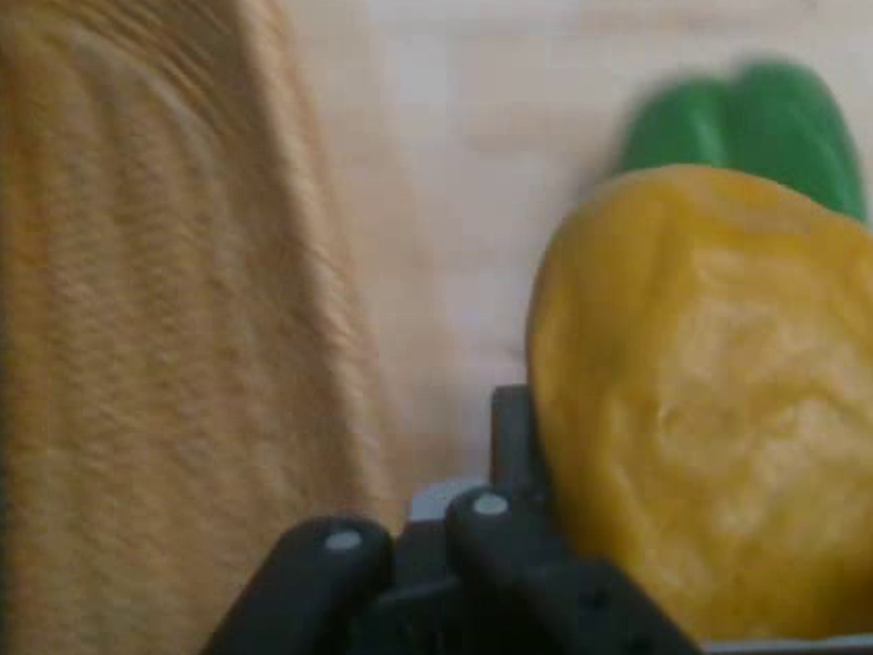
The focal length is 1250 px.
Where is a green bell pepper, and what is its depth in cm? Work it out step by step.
Location: (766, 121)
Opposite edges: (643, 103), (852, 148)
Apparent size = sqrt((852 - 643)^2 + (148 - 103)^2) = 214 px
Real size: about 5.4 cm
Depth = focal length * real size / apparent size = 1250 * 5.4 / 214 = 31.5 cm
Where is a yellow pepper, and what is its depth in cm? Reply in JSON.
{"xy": [720, 363], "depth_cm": 15.2}
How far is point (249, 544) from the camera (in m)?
0.34
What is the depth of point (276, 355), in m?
0.35
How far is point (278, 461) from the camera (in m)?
0.34
